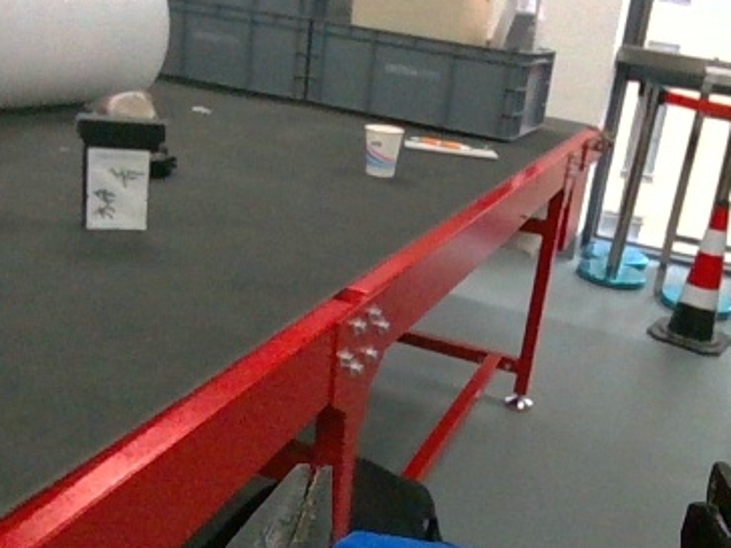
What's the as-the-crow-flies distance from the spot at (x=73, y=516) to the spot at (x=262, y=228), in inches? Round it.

About 26 inches.

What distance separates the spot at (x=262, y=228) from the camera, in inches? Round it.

About 44 inches.

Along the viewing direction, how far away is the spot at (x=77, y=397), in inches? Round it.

About 25 inches.

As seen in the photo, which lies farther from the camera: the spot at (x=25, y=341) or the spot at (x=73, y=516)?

The spot at (x=25, y=341).

